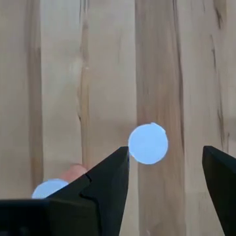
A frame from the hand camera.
State the distance between the gripper fingertips and the upright bottle @ (148, 143).
1.1 inches
